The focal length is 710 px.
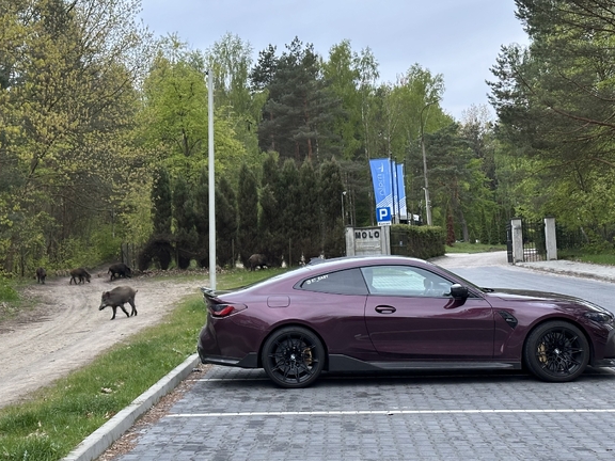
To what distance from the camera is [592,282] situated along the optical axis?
23.6 meters

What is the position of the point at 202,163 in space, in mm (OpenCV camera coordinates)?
(-6874, -4362, 46325)

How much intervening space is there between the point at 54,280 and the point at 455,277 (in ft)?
108

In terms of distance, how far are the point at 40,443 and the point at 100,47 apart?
30235mm

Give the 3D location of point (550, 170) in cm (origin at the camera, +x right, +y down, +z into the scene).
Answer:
(1119, -278, 3248)

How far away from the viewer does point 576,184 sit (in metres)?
35.8

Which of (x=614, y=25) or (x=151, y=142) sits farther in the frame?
(x=151, y=142)

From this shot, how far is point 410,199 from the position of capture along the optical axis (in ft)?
254

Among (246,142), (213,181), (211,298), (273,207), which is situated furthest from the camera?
(246,142)

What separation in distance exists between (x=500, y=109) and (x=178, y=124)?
73.2 ft

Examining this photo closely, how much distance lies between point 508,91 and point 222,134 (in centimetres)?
2013

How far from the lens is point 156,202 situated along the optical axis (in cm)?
3871

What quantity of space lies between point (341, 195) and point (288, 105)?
938 inches

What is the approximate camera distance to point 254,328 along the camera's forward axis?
8.01 metres

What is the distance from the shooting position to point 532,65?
1841 inches

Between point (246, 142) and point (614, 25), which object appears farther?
point (246, 142)

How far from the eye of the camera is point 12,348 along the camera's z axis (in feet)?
53.0

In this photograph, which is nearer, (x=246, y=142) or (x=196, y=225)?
(x=196, y=225)

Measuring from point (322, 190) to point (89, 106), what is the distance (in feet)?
43.1

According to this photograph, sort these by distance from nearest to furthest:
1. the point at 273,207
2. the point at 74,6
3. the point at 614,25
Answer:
the point at 614,25 → the point at 74,6 → the point at 273,207

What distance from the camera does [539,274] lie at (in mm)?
29228

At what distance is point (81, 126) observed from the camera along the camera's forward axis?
30.5 m

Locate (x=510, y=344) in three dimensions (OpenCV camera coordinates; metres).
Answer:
(2.27, 1.27, 7.86)
